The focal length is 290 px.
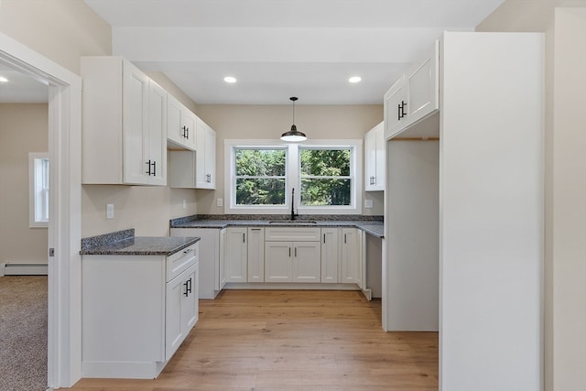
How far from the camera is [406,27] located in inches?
95.7

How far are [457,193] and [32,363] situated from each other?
3.14 metres

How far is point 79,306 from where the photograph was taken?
2.01 metres

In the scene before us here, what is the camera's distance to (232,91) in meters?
3.81

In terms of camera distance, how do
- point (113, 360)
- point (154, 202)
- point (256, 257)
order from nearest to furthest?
point (113, 360) < point (154, 202) < point (256, 257)

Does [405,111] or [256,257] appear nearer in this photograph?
[405,111]

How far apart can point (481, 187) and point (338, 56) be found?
1.54 metres

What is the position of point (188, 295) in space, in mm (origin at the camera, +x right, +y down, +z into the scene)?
(-866, 824, 2436)

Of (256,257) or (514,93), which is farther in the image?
(256,257)

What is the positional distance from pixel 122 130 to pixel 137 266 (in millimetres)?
952

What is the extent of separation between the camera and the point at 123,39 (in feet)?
8.06

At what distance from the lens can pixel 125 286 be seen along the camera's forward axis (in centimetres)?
203

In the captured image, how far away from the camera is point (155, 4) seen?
2164mm

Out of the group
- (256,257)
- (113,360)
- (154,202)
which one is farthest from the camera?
(256,257)

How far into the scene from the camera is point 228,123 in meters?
4.39

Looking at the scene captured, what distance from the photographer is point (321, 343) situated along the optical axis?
99.5 inches

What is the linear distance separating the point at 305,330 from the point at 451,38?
256 cm

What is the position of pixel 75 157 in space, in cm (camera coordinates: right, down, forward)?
(-146, -25, 198)

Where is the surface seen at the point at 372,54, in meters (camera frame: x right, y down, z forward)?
(0.66, -1.18, 2.47)

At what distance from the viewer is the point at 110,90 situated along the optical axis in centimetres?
205

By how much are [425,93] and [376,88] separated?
195cm

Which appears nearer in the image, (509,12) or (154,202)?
(509,12)

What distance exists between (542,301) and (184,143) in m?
3.21
